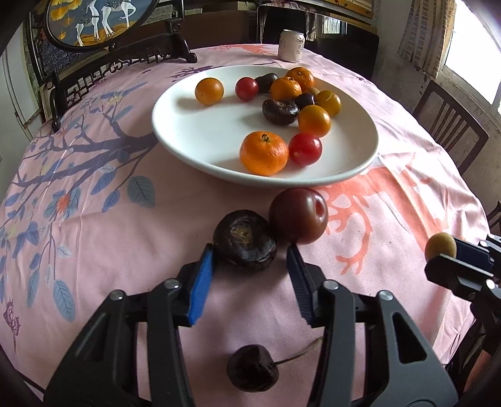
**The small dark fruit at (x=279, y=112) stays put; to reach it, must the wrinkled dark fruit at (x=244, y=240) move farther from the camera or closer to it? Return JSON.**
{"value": "farther"}

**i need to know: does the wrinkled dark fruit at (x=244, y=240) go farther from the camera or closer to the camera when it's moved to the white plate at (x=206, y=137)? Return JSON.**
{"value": "farther"}

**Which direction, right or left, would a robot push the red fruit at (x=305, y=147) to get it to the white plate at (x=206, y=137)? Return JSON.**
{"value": "left"}

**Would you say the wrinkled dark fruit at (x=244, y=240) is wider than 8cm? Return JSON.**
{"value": false}

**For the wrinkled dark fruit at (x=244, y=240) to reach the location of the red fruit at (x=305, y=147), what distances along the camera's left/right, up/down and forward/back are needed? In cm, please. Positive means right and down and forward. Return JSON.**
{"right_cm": 4.9, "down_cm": -6.7, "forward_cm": 4.0}

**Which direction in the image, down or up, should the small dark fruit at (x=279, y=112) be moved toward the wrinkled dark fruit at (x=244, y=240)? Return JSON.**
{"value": "down"}

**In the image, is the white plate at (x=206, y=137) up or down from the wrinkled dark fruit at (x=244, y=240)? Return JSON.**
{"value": "up"}

